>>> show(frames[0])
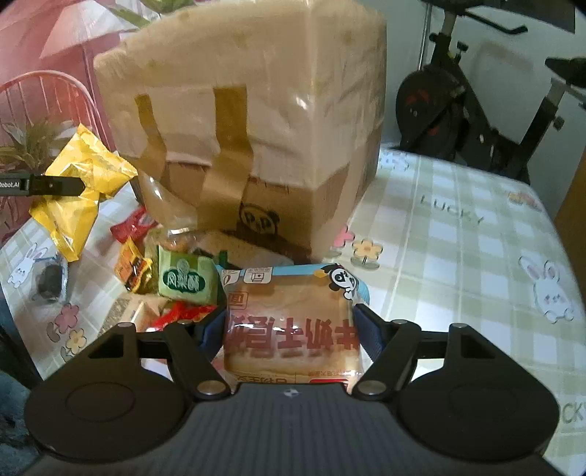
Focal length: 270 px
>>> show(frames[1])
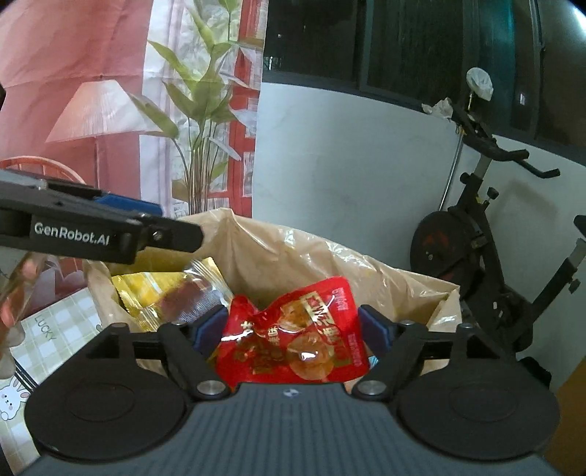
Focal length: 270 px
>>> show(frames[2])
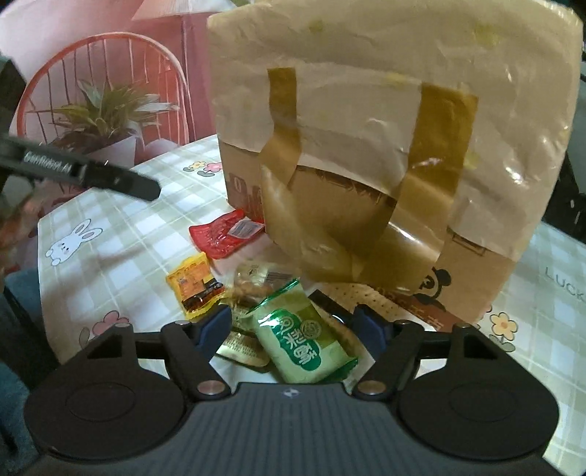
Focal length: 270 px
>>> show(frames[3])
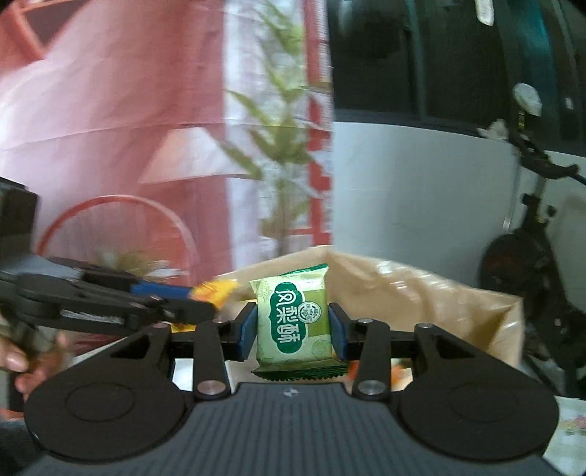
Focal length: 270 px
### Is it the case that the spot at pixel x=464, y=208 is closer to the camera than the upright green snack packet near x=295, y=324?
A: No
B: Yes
A

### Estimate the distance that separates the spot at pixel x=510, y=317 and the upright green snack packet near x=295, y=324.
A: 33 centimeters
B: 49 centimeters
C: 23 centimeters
C

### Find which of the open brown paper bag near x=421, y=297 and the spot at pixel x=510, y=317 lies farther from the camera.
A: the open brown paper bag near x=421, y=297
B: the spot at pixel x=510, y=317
A

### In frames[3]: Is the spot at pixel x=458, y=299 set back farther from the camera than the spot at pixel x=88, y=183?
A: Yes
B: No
B

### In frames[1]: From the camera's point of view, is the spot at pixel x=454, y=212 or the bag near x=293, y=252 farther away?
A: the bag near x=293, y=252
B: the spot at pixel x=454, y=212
B

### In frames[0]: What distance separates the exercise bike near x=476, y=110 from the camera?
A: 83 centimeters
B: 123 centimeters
A

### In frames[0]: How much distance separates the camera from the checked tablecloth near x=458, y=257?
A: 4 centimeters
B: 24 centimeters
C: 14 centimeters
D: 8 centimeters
B

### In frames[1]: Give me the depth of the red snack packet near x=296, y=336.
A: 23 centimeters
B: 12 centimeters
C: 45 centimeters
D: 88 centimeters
B

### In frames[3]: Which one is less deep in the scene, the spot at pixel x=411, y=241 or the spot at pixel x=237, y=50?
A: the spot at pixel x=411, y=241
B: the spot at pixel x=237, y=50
B

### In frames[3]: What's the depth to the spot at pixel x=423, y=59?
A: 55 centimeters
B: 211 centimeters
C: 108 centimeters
C

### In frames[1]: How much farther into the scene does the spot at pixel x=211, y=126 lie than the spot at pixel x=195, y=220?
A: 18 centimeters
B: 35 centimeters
B

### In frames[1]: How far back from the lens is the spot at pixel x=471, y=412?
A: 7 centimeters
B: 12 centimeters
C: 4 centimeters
C

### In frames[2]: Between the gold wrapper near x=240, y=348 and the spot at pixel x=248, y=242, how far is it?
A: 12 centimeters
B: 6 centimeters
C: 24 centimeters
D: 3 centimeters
A

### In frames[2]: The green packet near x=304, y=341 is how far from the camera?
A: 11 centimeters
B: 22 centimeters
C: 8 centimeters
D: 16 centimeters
D

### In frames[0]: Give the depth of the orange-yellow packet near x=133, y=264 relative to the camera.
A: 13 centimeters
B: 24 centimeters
B

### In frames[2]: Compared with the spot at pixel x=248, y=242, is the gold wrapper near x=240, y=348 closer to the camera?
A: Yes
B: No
A

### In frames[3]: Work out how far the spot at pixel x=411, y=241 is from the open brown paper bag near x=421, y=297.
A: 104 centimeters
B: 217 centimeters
A

